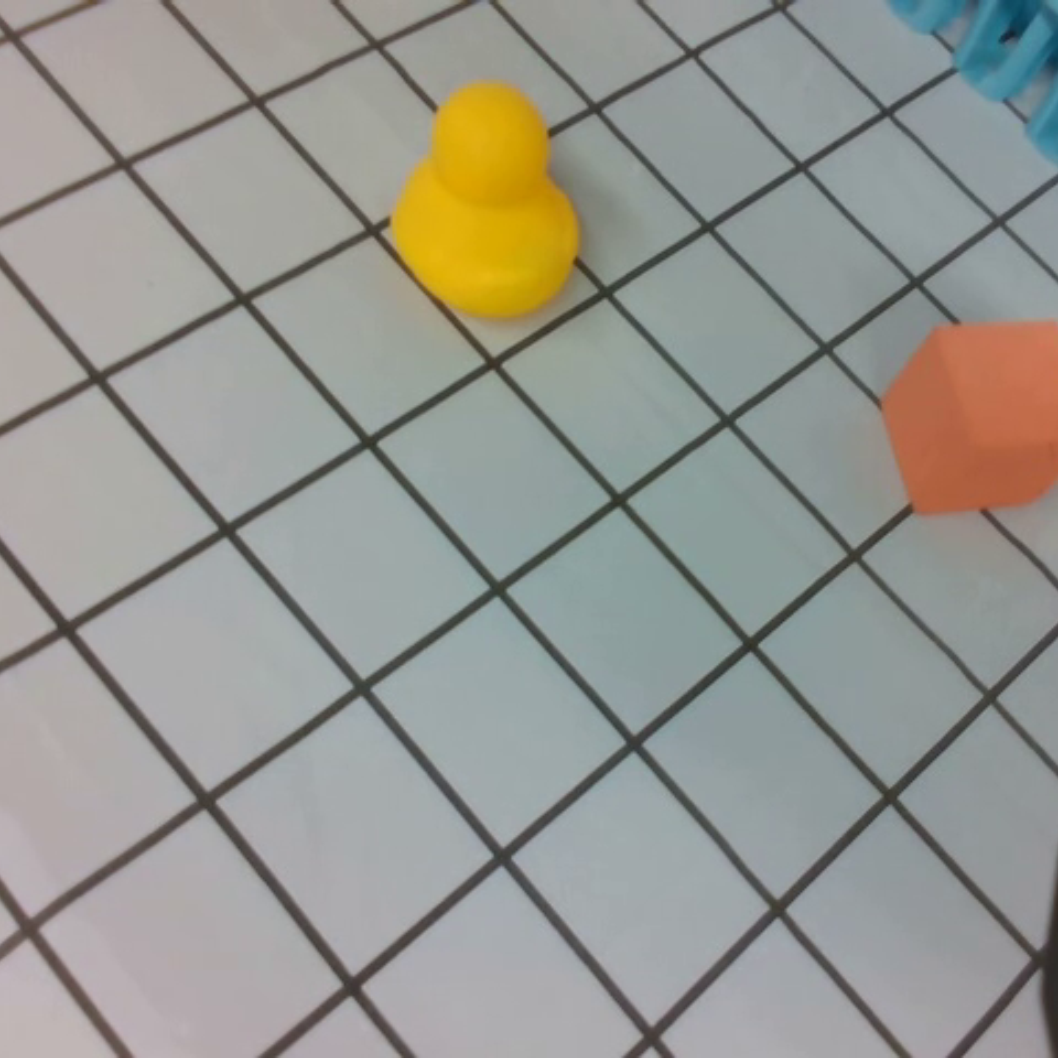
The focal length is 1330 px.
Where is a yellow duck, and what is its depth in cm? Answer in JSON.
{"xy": [481, 221], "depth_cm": 34.0}
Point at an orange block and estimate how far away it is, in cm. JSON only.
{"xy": [990, 417], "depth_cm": 33.0}
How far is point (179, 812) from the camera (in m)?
0.29
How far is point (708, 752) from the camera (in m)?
0.32
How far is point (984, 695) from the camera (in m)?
0.34
